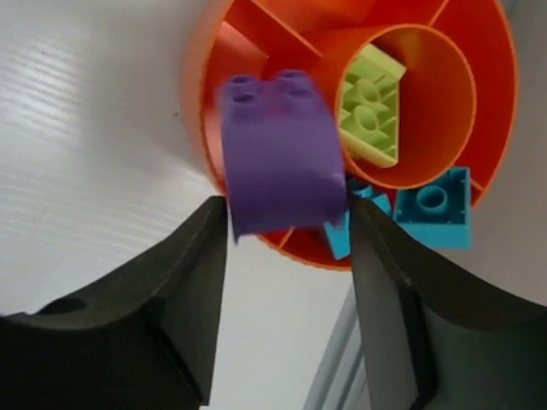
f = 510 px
Operator: Suppose the purple lego near (x=280, y=138) gets towed away from the blue lego near (x=434, y=211). Which side of the purple lego near (x=280, y=138) is at the front, left or right?
Robot: left
Operator: A robot reported the purple lego near (x=280, y=138) as the less distant object compared with the blue lego near (x=434, y=211). Was that report accurate?
Robot: yes
Operator: Which of the blue lego near (x=434, y=211) or the purple lego near (x=280, y=138) would a ball rolled straight from the camera at constant speed hit first, if aimed at each in turn?
Robot: the purple lego
Operator: If my eyes are on the purple lego near (x=280, y=138) and I'm where the camera is, should I glance right or left to spot the blue lego near (x=434, y=211)?
Robot: right
